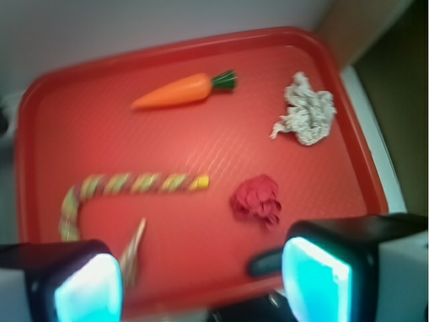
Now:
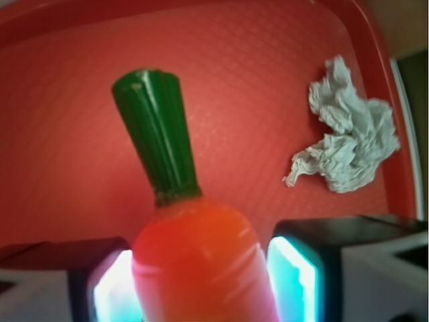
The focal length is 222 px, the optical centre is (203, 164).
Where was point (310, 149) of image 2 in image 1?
[282, 116]
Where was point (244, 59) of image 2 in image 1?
[248, 77]
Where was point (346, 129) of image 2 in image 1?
[303, 105]
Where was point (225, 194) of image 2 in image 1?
[236, 141]
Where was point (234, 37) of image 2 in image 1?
[242, 67]
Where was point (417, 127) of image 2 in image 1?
[377, 114]
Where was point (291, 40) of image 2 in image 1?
[274, 67]
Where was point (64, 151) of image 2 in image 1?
[160, 117]
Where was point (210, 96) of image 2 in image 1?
[229, 94]
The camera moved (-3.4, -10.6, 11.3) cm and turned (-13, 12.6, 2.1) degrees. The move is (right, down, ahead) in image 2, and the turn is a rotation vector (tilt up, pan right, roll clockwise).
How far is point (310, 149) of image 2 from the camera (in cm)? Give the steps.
In image 1: (282, 116)
Lens distortion: small
Corrected for the turn = (282, 116) rotated by (13, -12.6, -2.1) degrees = (231, 61)
Shift in y = 61 − 149 = -88 px
Pixels from centre = 61 − 164 = -103 px
Depth = (focal length × move down − pixels from centre × move ahead) ÷ shift = (222 × (-10.6) − (-103) × 11.3) ÷ (-88) = (-2353.2 − (-1163.9)) ÷ (-88) = -1189.3 ÷ (-88) = 13.5 cm
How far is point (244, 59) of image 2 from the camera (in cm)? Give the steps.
In image 1: (248, 77)
Lens distortion: small
Corrected for the turn = (248, 77) rotated by (13, -12.6, -2.1) degrees = (196, 14)
Shift in x = 196 − 244 = -48 px
Pixels from centre = 196 − 203 = -7 px
Depth = (focal length × move right − pixels from centre × move ahead) ÷ shift = (222 × (-3.4) − (-7) × 11.3) ÷ (-48) = (-754.8 − (-79.1)) ÷ (-48) = -675.7 ÷ (-48) = 14.1 cm
